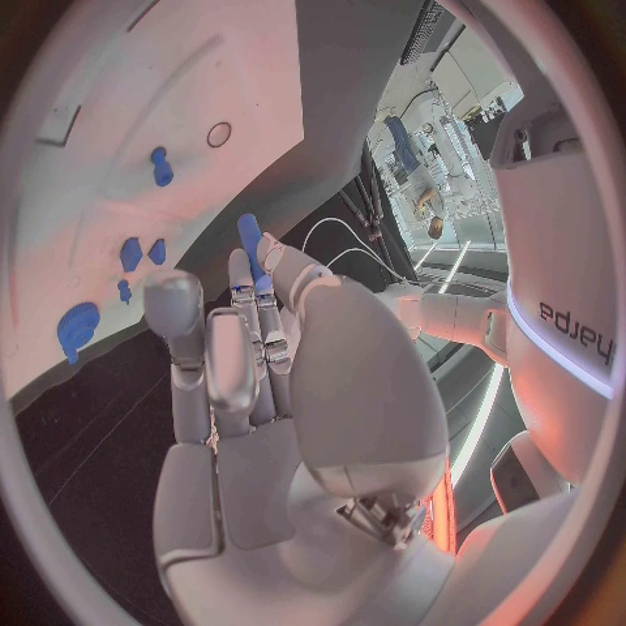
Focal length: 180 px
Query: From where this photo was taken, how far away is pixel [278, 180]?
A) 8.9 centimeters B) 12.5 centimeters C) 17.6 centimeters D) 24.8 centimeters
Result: D)
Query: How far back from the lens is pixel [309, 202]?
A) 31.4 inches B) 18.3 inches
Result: B)
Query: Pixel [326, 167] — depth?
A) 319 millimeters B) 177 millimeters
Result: A)
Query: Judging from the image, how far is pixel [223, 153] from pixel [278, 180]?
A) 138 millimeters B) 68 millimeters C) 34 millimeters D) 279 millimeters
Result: A)
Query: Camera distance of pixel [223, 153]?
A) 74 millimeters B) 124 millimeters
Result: B)
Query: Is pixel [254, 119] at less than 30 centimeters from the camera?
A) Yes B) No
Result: A)
